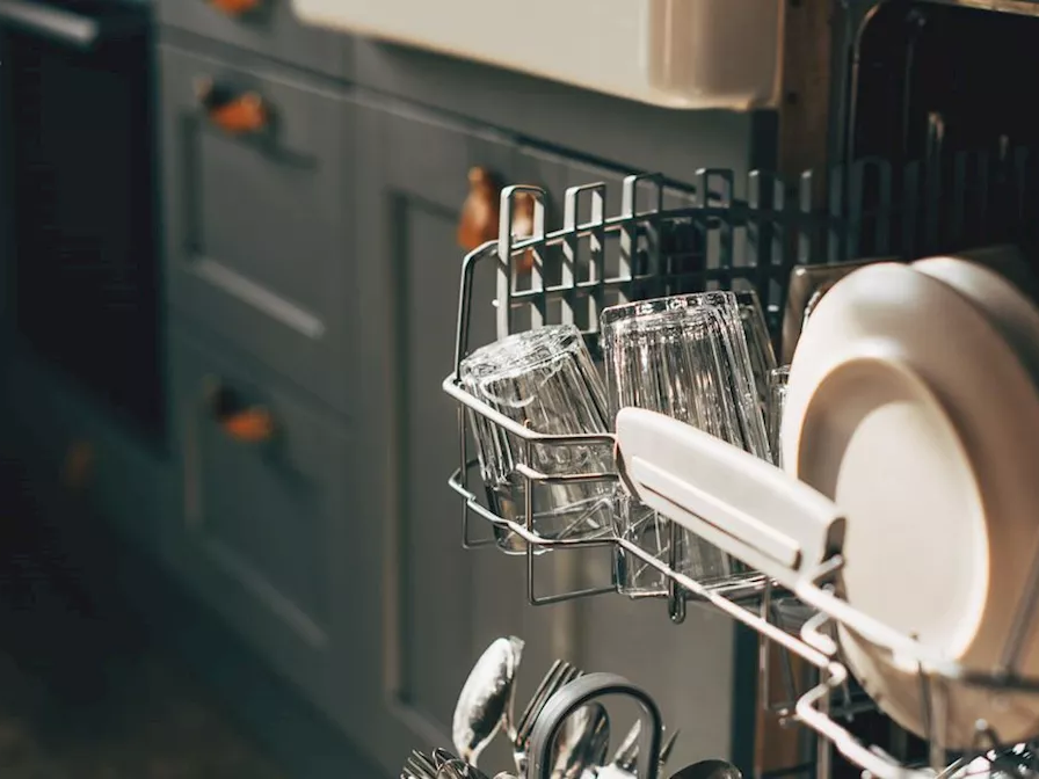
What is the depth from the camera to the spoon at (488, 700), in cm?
92.2
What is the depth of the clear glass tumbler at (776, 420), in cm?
79.2
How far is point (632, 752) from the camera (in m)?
0.92
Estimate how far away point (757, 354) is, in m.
0.82
